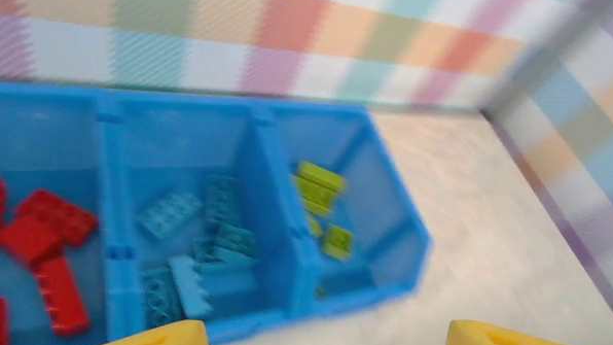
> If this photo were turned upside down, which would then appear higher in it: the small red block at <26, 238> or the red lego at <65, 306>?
The red lego
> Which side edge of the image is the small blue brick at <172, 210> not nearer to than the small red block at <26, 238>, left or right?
Left
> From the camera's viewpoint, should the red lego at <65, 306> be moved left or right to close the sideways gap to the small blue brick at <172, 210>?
Right
